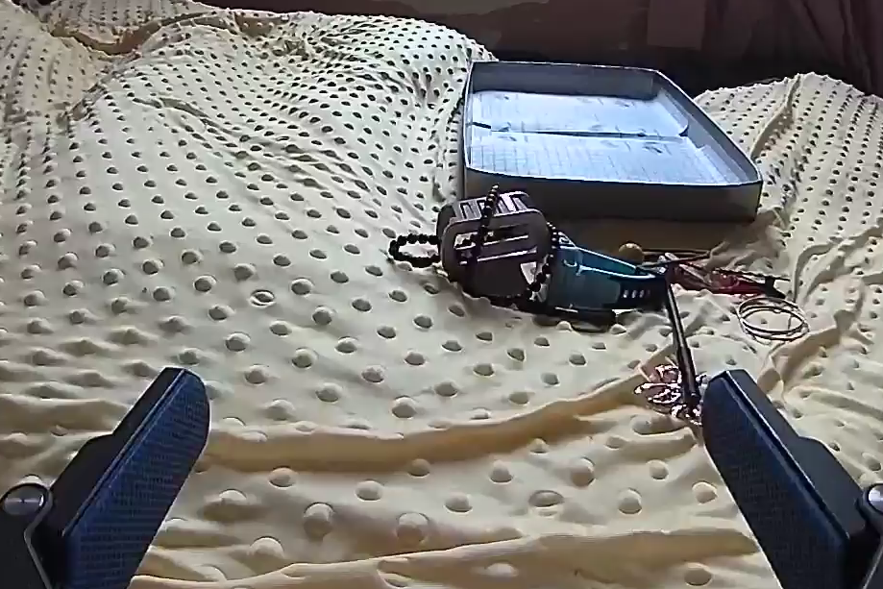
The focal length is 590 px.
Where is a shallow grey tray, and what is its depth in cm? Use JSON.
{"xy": [596, 141], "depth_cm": 58.3}
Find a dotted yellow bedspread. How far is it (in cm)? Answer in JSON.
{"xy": [435, 553], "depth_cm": 16.1}
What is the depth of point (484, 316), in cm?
30.2
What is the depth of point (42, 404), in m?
0.182
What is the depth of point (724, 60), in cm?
129.0
